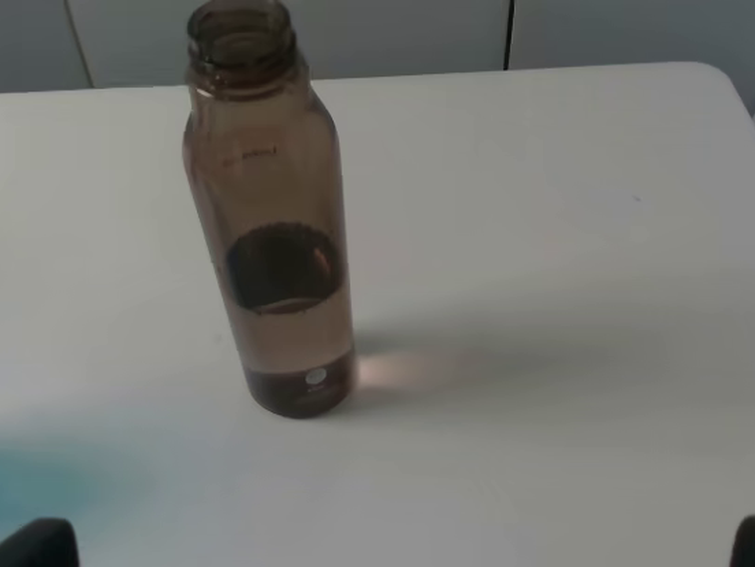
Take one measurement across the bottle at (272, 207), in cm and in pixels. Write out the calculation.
Physical size ≈ 6.0 cm
Opposite edges: (198, 213), (342, 203)
Size in pixels = √((342 - 198)² + (213 - 203)²) = 144 px
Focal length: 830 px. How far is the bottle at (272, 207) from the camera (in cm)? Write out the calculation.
Depth = focal length · physical size / size in pixels = 830 · 6.0 / 144 = 34.6 cm
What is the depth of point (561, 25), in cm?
73.4
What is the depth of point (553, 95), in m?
0.629
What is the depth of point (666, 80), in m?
0.638
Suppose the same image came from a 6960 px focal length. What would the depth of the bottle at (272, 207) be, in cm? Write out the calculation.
Depth = focal length · physical size / size in pixels = 6960 · 6.0 / 144 = 290.0 cm
